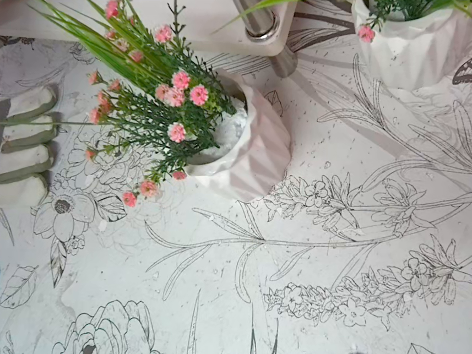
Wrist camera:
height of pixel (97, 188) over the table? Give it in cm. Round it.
0 cm.
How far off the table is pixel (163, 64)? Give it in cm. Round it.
14 cm.
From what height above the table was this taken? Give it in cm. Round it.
31 cm.
